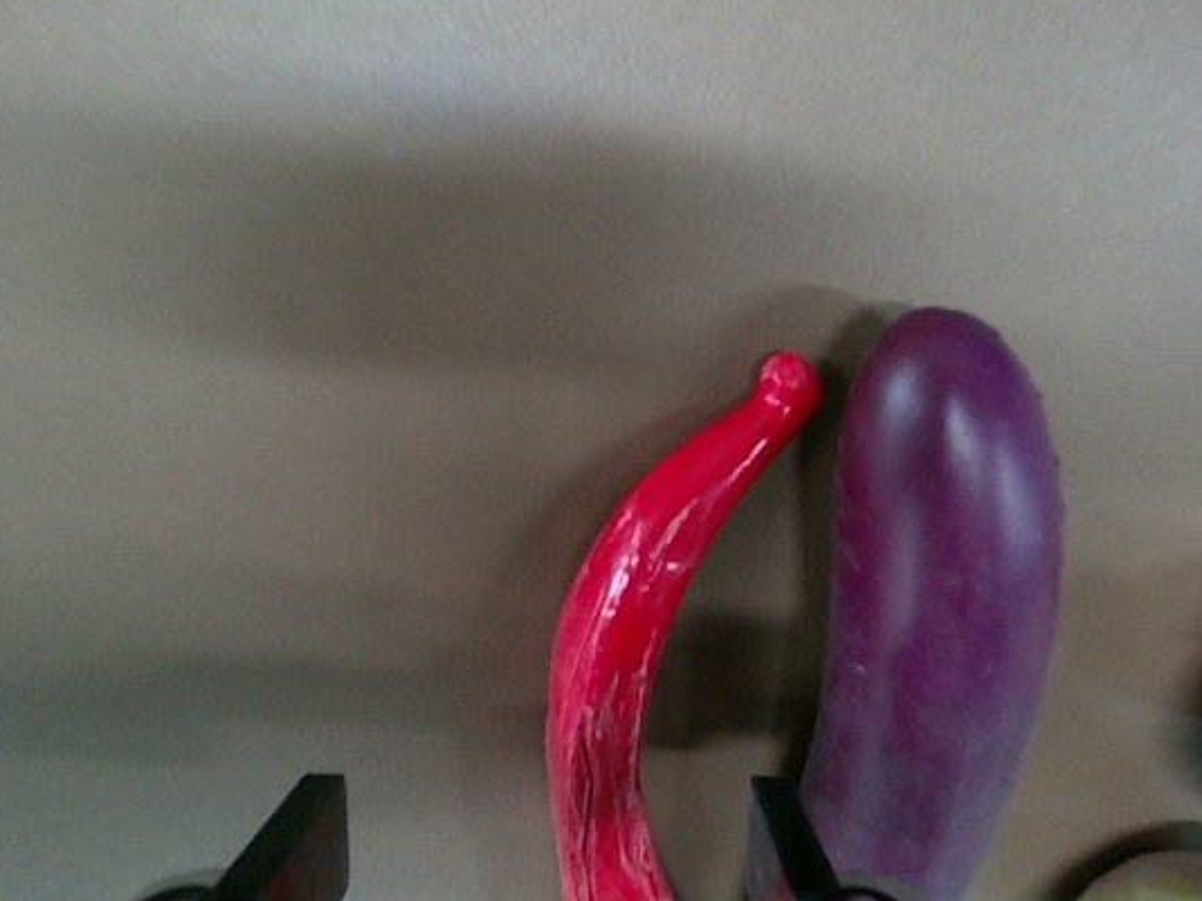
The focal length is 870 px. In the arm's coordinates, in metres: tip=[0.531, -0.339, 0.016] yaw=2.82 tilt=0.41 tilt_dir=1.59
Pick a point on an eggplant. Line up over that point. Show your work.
Eggplant: pixel (944, 605)
Going straight down, the gripper lands at: (544, 781)
Offset right in the image ≈ 0.071 m
Offset up in the image ≈ 0.041 m
Image right, in the arm's axes = (cos(yaw), sin(yaw)) = (cos(2.82), sin(2.82)) = (-0.949, 0.316)
Image up, in the arm's axes = (-sin(yaw), cos(yaw)) = (-0.316, -0.949)
Move = offset right · image right + offset up · image up = 0.071 · (-0.949, 0.316) + 0.041 · (-0.316, -0.949) = (-0.080, -0.016) m
Goal = tip + move = (0.531, -0.339) + (-0.080, -0.016) = (0.451, -0.355) m
Distance to move = √((-0.080)² + (-0.016)²) = 0.082 m
Lined up to begin with (within 0.02 m)? 0.082 ≥ 0.02, so no
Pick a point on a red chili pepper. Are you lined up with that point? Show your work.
Red chili pepper: pixel (641, 695)
Going straight down, the gripper lands at: (544, 781)
Offset right in the image ≈ 0.019 m
Offset up in the image ≈ 0.018 m
Image right, in the arm's axes = (cos(yaw), sin(yaw)) = (cos(2.82), sin(2.82)) = (-0.949, 0.316)
Image up, in the arm's axes = (-sin(yaw), cos(yaw)) = (-0.316, -0.949)
Move = offset right · image right + offset up · image up = 0.019 · (-0.949, 0.316) + 0.018 · (-0.316, -0.949) = (-0.024, -0.011) m
Goal = tip + move = (0.531, -0.339) + (-0.024, -0.011) = (0.507, -0.350) m
Distance to move = √((-0.024)² + (-0.011)²) = 0.026 m
Lined up (within 0.02 m)? 0.026 ≥ 0.02, so no
